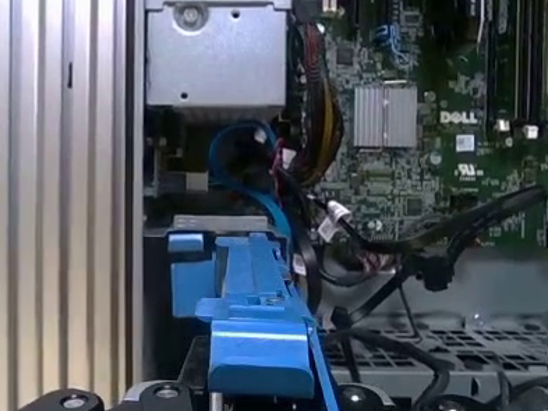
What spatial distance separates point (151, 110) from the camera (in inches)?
10.21

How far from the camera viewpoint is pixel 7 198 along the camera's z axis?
1.290ft

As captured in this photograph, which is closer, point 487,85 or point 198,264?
point 198,264

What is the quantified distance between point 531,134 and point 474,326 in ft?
0.475

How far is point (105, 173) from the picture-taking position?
1.321 feet

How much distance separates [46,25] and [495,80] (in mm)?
325

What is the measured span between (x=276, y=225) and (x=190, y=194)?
0.051m

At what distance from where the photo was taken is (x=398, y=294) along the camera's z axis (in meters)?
0.420

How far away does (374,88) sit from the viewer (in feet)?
1.283

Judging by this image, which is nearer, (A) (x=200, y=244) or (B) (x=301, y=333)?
(B) (x=301, y=333)

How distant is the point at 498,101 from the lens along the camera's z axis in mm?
392

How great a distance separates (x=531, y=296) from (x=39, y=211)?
0.373 meters

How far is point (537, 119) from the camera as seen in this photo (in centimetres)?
39.5

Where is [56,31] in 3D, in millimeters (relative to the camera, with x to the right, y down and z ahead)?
(-163, -131, 393)

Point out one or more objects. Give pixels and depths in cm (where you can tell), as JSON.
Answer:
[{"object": "blue carrier", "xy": [261, 364], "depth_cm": 11.0}, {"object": "blue wire", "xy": [215, 155]}]

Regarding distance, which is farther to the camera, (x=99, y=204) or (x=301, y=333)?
(x=99, y=204)

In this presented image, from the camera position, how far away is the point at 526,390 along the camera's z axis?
30.4 centimetres

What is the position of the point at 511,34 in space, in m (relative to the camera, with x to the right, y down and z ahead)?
(0.156, -0.114, 0.381)
